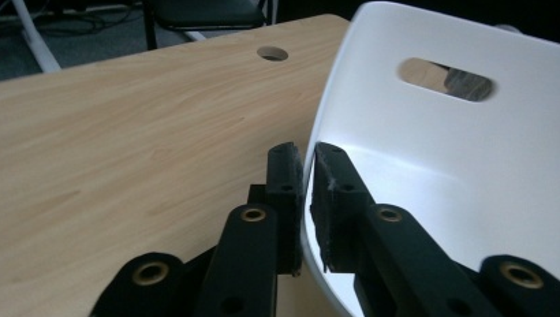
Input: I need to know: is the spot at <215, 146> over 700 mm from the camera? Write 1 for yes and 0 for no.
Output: 0
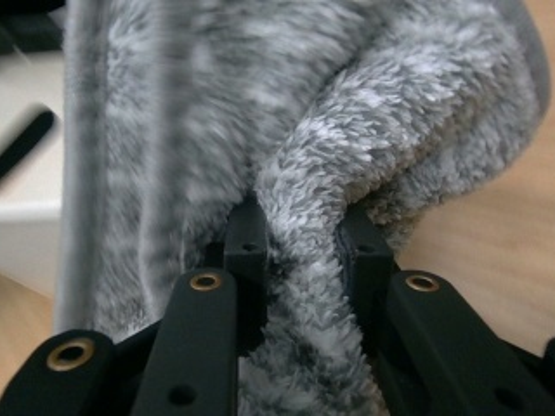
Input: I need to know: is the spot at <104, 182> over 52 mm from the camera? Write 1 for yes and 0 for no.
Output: 1
